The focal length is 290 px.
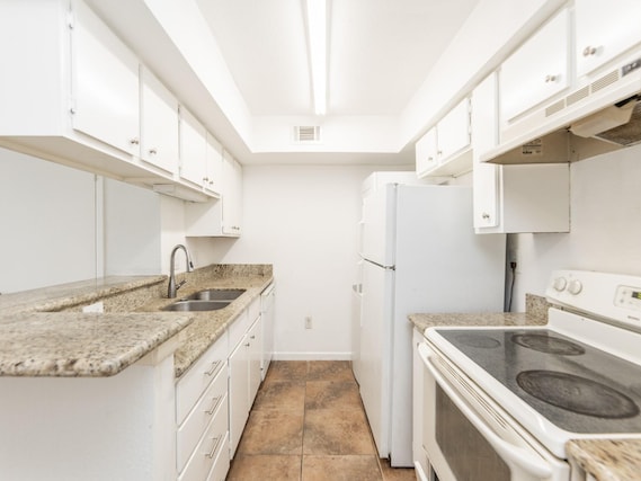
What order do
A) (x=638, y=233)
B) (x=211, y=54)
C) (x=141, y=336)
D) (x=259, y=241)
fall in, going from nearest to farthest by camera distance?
(x=141, y=336), (x=638, y=233), (x=211, y=54), (x=259, y=241)

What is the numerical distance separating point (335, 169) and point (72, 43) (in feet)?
8.42

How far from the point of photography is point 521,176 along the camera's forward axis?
139 centimetres

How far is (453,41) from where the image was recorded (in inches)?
70.5

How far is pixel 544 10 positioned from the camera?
3.74ft

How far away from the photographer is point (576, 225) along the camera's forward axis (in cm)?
142

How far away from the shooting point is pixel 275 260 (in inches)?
128

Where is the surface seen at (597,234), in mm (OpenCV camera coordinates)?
(1209, -25, 1321)

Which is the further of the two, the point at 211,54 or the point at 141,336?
the point at 211,54

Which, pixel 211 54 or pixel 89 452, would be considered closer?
pixel 89 452

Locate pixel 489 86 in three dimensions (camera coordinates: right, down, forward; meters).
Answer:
(0.85, -0.78, 1.49)

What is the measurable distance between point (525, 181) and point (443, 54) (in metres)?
1.09

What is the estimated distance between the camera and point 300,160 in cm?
307

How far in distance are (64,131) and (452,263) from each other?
1905 millimetres

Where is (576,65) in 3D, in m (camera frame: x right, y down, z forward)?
(0.89, -0.61, 1.04)

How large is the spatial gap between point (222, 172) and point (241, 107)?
0.57m

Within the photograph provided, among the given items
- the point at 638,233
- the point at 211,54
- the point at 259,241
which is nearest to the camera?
the point at 638,233

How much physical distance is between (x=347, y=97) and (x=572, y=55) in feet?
5.44

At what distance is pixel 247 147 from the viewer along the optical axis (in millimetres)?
2612

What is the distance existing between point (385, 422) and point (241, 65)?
8.41 ft

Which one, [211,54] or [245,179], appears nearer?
[211,54]

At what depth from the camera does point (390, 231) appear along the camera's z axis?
1.76 meters

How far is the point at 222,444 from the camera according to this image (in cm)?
144
